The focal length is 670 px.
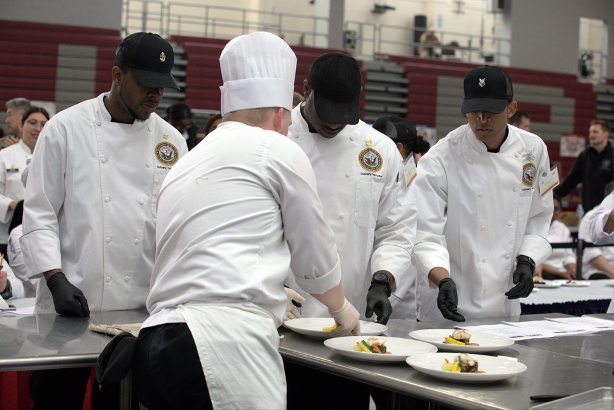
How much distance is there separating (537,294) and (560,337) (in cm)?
165

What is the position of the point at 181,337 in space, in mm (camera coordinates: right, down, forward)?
(-225, 238, 1203)

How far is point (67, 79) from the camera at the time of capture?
9.55 meters

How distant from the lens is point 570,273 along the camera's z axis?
16.1 ft

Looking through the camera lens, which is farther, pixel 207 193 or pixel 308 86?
pixel 308 86

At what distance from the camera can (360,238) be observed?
200 cm

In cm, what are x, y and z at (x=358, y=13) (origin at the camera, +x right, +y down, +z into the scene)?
(114, -419, 1473)

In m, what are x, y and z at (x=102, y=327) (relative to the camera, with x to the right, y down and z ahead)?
(-0.51, 0.31, 1.68)

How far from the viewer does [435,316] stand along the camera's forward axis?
231cm

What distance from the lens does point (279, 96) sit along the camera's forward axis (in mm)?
1398

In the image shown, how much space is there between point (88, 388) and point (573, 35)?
13.3 meters

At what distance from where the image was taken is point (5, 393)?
8.08ft

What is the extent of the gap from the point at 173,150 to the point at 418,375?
3.70 ft

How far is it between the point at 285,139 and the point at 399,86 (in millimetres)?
10585

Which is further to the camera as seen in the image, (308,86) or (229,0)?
(229,0)

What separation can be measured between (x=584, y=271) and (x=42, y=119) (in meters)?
3.96

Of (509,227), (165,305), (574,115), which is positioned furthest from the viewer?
(574,115)

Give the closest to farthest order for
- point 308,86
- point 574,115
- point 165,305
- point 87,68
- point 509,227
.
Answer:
1. point 165,305
2. point 308,86
3. point 509,227
4. point 87,68
5. point 574,115

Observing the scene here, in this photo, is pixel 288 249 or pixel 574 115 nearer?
pixel 288 249

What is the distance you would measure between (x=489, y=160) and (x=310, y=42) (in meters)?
12.0

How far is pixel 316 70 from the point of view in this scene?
6.03 ft

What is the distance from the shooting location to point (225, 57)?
1456 mm

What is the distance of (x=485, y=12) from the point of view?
1565cm
